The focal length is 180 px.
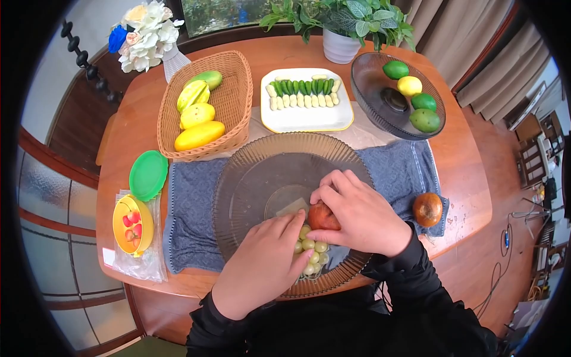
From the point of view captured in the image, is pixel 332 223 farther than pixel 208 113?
No

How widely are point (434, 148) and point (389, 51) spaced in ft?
1.443

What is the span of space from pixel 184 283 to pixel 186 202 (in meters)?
0.181

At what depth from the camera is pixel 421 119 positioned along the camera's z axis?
1.009ft

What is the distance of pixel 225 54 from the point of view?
38.0 centimetres

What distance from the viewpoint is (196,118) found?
330 millimetres

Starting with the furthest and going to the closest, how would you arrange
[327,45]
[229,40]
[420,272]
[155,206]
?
[229,40] → [327,45] → [155,206] → [420,272]

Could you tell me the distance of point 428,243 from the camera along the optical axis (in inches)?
13.15

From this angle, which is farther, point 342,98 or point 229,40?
point 229,40

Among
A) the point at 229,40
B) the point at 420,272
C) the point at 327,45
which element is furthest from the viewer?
the point at 229,40

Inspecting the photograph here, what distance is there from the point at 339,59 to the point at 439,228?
542 mm

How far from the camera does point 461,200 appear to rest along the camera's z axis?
368 mm

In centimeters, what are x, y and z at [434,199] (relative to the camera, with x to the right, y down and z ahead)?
(27.2, 4.6, 28.8)

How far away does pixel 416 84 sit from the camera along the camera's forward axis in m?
0.331

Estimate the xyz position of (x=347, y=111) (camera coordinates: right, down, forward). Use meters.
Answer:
(0.111, -0.142, 0.378)

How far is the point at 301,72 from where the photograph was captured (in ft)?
1.362

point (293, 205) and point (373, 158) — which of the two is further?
point (373, 158)

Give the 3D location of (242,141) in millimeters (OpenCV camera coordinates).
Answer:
(-112, -72, 360)

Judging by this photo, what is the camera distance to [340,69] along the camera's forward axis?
47.2 centimetres

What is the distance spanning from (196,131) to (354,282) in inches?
16.88

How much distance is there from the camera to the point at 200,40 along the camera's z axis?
0.512 metres

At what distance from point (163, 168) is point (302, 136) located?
32.4 centimetres

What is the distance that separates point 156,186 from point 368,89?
543 millimetres
